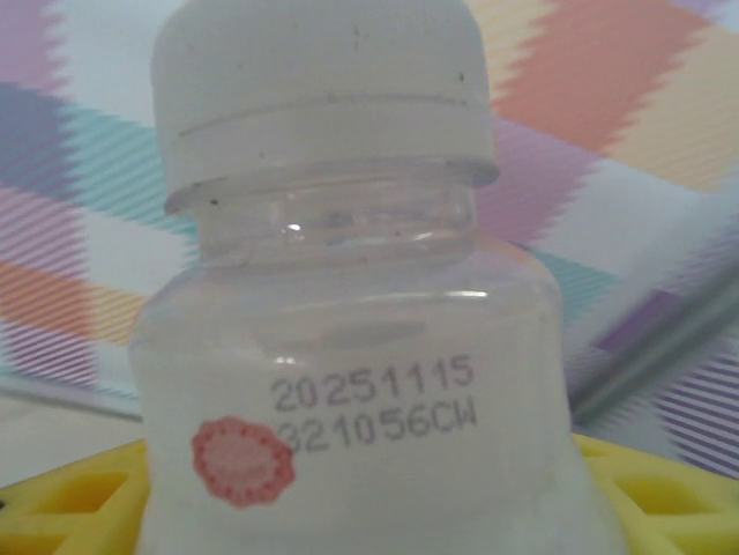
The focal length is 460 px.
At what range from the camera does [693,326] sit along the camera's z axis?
0.385 metres

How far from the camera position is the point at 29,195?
34.4 centimetres

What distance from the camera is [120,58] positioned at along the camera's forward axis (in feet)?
0.895

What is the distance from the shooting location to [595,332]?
17.09 inches

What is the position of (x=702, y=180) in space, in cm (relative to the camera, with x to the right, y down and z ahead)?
(23.9, -6.9, 31.8)

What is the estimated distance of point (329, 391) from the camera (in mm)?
52

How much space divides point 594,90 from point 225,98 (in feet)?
0.923

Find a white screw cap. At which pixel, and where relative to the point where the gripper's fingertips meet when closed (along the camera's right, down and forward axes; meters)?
[326,98], offset (-0.007, -0.060, -0.030)

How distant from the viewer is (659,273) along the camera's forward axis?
0.379 metres

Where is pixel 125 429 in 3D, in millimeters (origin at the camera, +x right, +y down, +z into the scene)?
(-261, 164, 492)

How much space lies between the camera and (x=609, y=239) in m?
0.356

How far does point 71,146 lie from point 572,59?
333 mm

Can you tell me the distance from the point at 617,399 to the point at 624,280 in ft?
0.466

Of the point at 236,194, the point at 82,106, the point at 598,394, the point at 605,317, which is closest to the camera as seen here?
the point at 236,194

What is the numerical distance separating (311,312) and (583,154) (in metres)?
0.309

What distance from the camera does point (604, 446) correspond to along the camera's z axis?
0.079 meters

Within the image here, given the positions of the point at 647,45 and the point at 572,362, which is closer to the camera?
the point at 647,45

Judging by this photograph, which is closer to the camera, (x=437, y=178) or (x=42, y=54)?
(x=437, y=178)
